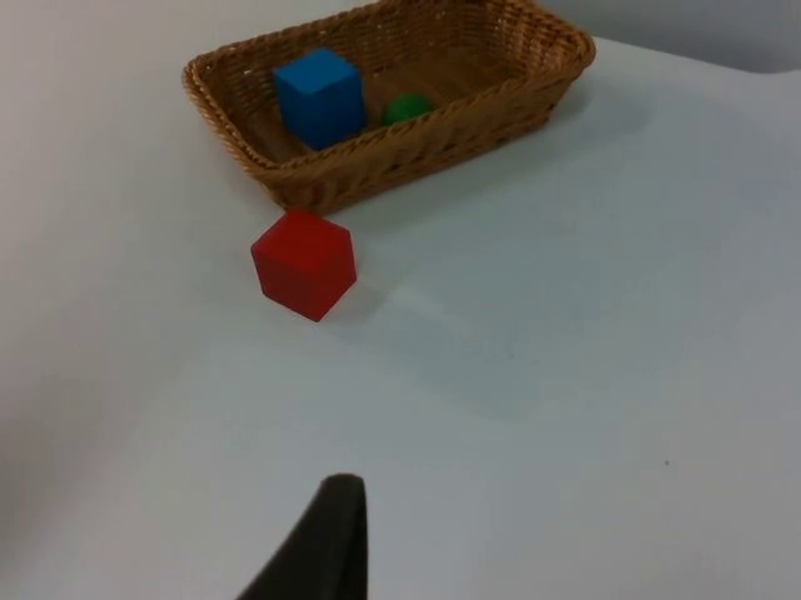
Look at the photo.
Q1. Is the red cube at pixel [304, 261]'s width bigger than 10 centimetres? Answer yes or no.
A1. No

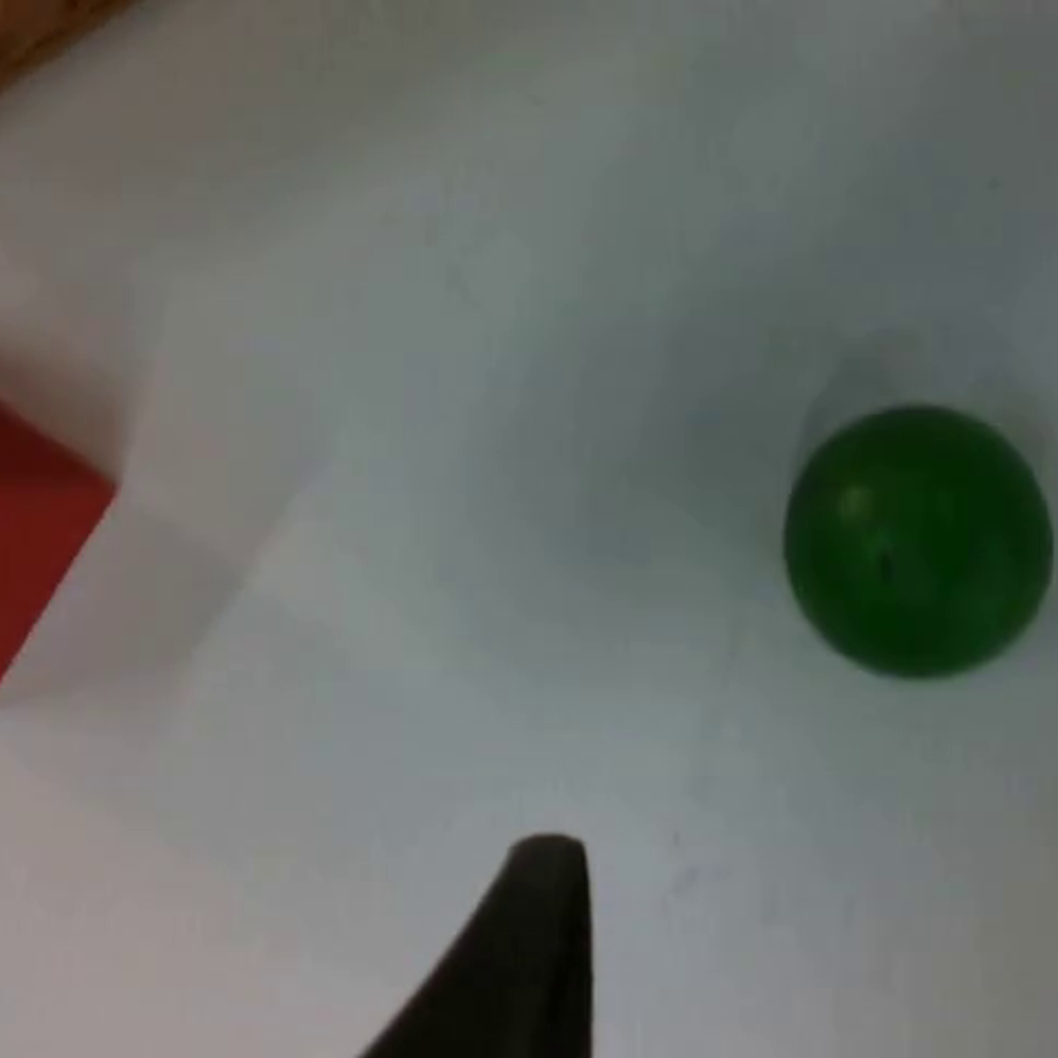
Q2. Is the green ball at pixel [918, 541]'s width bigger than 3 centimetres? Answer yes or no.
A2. Yes

